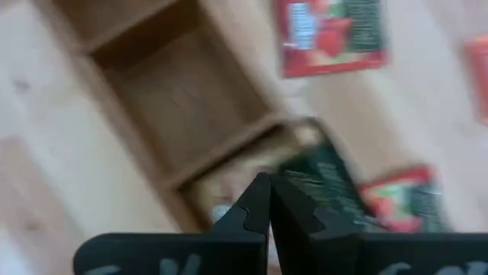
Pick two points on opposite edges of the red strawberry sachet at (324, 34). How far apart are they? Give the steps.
True size ~ 7.1 cm
Edges: (280, 39), (381, 30)
Size in the image = sqrt((381 - 280)**2 + (39 - 30)**2) = 101 px
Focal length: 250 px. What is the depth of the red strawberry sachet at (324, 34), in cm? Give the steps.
Distance from the camera = focal length * true size / size in the image = 250 * 7.1 / 101 = 17.6 cm
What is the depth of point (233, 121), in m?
0.165
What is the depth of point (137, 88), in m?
0.160
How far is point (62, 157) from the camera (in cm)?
16.0
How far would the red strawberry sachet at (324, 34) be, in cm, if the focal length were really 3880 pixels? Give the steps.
Distance from the camera = focal length * true size / size in the image = 3880 * 7.1 / 101 = 272.8 cm
